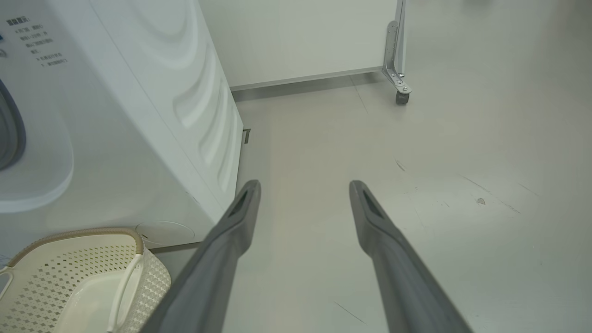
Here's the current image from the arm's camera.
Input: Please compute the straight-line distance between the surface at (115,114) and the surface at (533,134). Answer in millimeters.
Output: ~988 millimeters
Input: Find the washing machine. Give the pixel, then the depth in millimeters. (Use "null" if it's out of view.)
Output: (138,116), 275 millimeters
